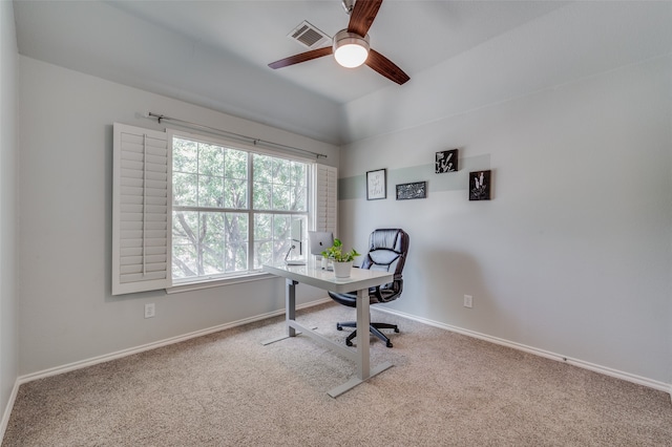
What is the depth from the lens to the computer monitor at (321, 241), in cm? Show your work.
Edge pixels: (308, 241), (333, 241)
Physical size across the line of sight ≈ 25.9 cm
Size in pixels = 333 - 308 = 25 px
Focal length ≈ 280 px
Depth = focal length × physical size / size in pixels = 280 × 25.9 / 25 = 290.1 cm
